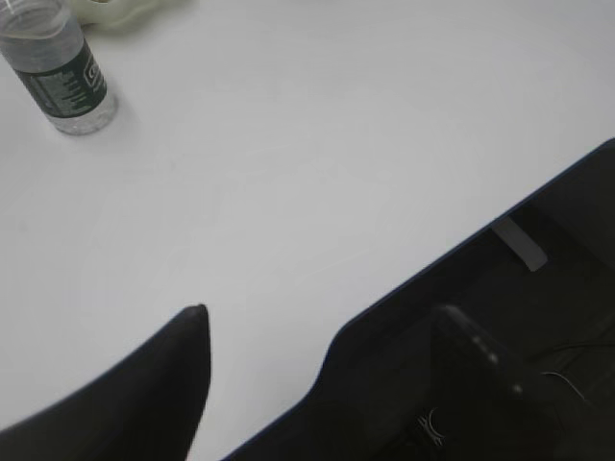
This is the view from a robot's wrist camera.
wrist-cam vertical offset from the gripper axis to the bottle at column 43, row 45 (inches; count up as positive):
+2.5
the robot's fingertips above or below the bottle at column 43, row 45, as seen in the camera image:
below
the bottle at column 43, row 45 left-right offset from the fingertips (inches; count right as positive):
-7.6
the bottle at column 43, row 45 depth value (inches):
13.5
